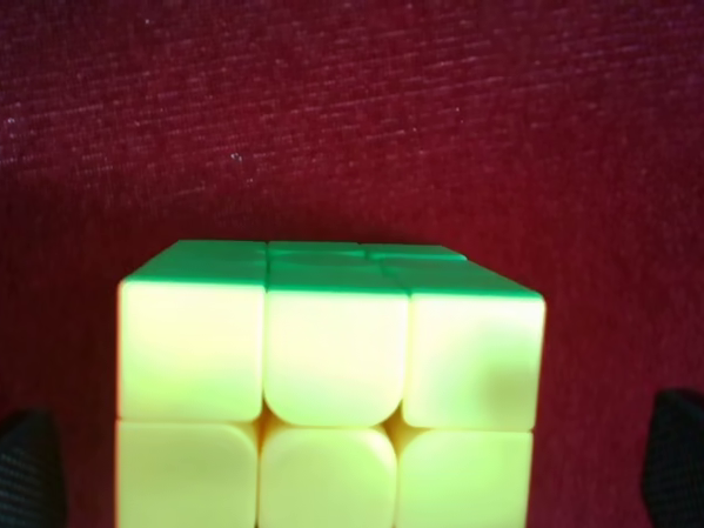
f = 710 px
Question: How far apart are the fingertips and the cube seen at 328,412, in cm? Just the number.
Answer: 2.1

